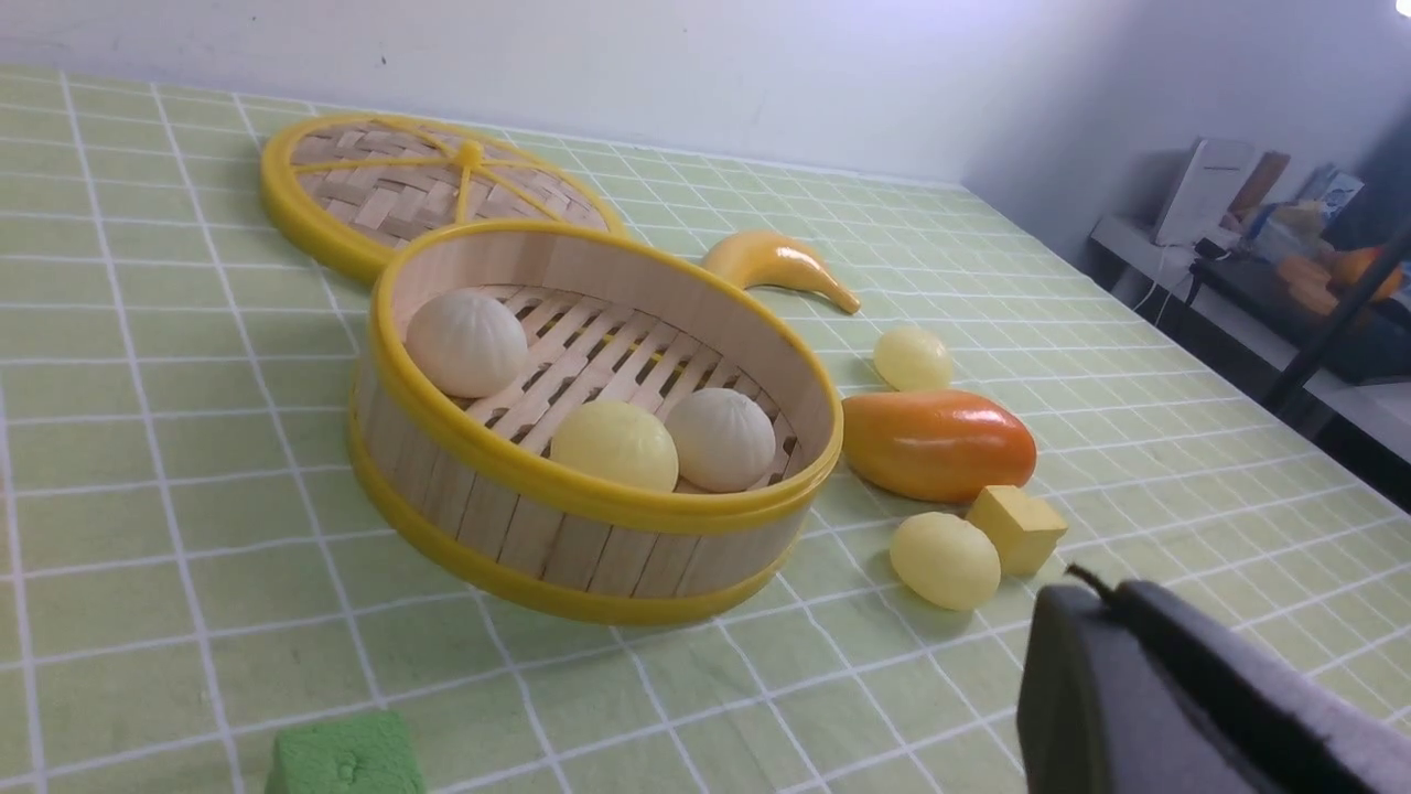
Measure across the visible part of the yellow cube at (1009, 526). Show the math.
True size ≈ 4.8 cm
Opposite edges: (976, 501), (1048, 555)
Apparent size = √((1048 − 976)² + (555 − 501)²) = 90 px
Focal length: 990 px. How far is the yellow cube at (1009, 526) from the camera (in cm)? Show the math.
Depth = focal length × true size / apparent size = 990 × 4.8 / 90 = 52.8 cm
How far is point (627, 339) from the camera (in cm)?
53.2
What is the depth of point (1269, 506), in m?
0.728
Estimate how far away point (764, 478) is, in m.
0.450
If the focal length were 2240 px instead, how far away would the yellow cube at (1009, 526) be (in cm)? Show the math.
Depth = focal length × true size / apparent size = 2240 × 4.8 / 90 = 119.5 cm
